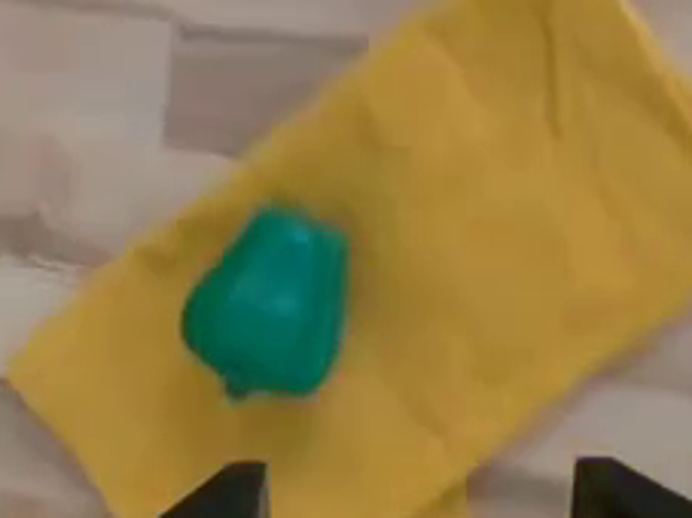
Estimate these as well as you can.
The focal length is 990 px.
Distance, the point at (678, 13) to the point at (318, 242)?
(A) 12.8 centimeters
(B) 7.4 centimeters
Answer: (A) 12.8 centimeters
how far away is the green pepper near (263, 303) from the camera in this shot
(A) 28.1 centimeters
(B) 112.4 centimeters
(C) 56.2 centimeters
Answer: (A) 28.1 centimeters
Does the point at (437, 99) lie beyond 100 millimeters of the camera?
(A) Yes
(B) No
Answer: (A) Yes
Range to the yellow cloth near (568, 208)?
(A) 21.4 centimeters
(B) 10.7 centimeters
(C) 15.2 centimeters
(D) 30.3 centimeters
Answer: (D) 30.3 centimeters
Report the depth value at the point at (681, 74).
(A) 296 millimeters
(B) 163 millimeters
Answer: (A) 296 millimeters
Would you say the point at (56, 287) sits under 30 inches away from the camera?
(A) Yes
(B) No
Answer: (A) Yes
